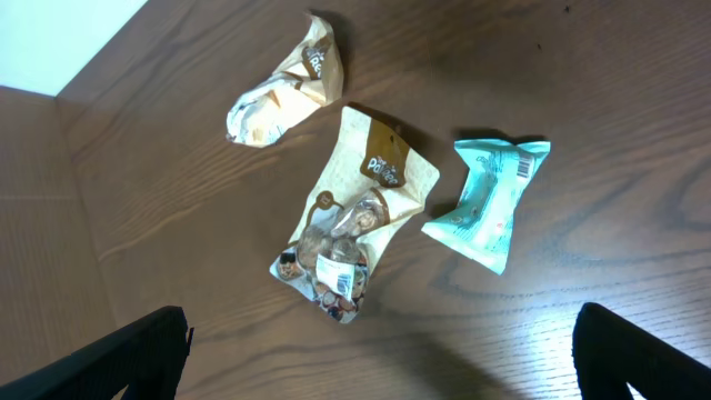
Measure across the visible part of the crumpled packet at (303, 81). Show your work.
True size ≈ 16.2 cm
Edges: (248, 146), (335, 45)
Apparent size = √((335 - 248)² + (146 - 45)²) = 133 px
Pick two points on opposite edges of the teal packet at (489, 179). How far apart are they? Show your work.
True size ≈ 11.6 cm
Edges: (461, 254), (505, 139)
Apparent size = √((505 - 461)² + (254 - 139)²) = 123 px
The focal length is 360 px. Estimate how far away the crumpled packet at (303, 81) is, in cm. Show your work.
Depth = focal length × true size / apparent size = 360 × 16.2 / 133 = 43.8 cm
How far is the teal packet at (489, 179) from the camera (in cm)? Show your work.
Depth = focal length × true size / apparent size = 360 × 11.6 / 123 = 34.0 cm
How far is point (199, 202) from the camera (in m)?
0.539
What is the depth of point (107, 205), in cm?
63.9
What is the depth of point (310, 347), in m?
0.460
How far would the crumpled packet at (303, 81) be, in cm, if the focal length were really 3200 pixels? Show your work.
Depth = focal length × true size / apparent size = 3200 × 16.2 / 133 = 389.8 cm
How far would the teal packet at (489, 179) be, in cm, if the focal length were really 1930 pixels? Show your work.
Depth = focal length × true size / apparent size = 1930 × 11.6 / 123 = 182.0 cm
